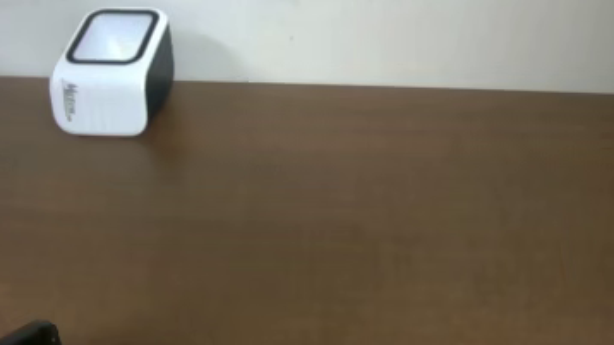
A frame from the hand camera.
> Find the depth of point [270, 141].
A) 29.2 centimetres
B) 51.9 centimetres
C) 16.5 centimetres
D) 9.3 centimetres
B
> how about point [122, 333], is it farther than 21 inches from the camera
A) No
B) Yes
A
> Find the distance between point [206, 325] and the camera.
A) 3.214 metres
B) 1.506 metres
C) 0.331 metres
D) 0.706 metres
C
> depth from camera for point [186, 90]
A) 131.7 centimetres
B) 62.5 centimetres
B
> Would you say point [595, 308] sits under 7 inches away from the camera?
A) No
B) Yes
A
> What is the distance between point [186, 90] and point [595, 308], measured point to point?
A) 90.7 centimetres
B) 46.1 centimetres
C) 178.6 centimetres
B
